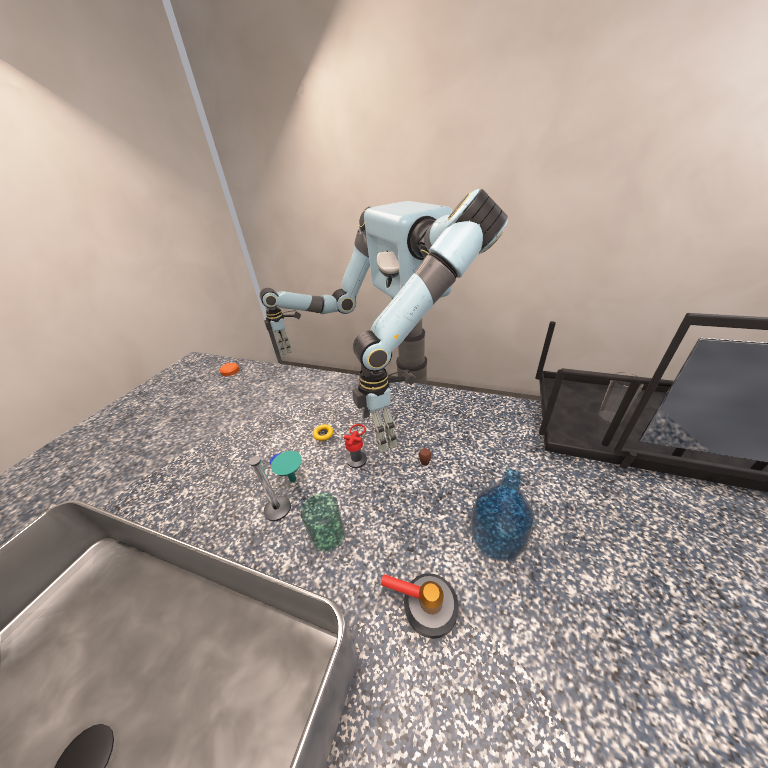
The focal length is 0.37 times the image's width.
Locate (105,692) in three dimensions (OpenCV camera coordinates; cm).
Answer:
(-42.1, 46.6, 47.2)

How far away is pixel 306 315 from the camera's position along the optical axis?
100.17 inches

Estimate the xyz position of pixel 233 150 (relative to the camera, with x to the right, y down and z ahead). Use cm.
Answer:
(-95.1, -147.6, 197.6)

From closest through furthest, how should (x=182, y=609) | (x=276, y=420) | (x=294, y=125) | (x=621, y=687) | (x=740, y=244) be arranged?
(x=621, y=687) → (x=182, y=609) → (x=276, y=420) → (x=740, y=244) → (x=294, y=125)

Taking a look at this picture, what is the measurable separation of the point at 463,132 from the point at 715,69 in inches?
37.42

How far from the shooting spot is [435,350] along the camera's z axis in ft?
7.668

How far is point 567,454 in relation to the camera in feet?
2.528

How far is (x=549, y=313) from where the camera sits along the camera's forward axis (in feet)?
6.300

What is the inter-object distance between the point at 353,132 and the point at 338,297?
1063 mm

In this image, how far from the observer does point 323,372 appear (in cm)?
115.6

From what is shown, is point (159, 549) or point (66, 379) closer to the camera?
point (159, 549)

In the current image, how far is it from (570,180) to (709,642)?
1794mm

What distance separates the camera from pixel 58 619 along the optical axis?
55.6 centimetres

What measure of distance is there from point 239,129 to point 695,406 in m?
2.518

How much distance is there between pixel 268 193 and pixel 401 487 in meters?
2.158

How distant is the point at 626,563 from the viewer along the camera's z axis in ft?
1.871

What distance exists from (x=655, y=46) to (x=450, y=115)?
2.619 feet

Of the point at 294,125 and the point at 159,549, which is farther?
the point at 294,125

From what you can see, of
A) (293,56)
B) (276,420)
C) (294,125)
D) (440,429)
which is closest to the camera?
(440,429)

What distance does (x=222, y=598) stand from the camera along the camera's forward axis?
0.564 meters

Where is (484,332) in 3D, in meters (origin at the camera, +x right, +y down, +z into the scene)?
(0.684, -0.351, 2.129)

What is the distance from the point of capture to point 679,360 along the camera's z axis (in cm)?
183.5

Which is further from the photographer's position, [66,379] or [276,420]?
[66,379]
